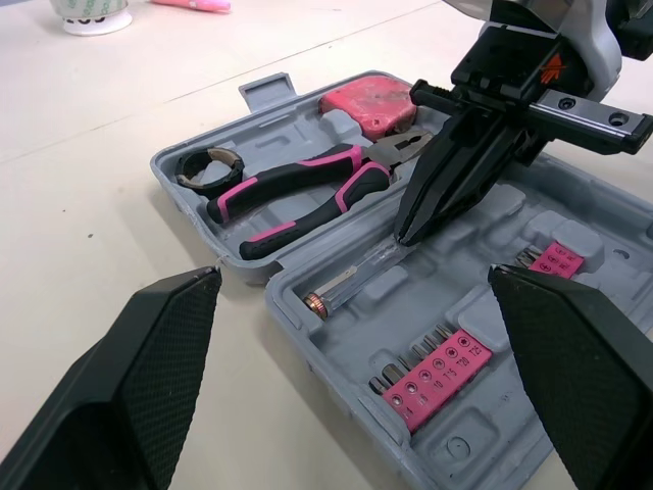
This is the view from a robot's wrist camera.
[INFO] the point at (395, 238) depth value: 198mm
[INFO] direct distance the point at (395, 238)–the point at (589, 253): 91mm
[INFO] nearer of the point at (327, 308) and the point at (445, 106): the point at (327, 308)
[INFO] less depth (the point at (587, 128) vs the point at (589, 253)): the point at (587, 128)
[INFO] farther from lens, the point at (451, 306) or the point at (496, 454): the point at (451, 306)
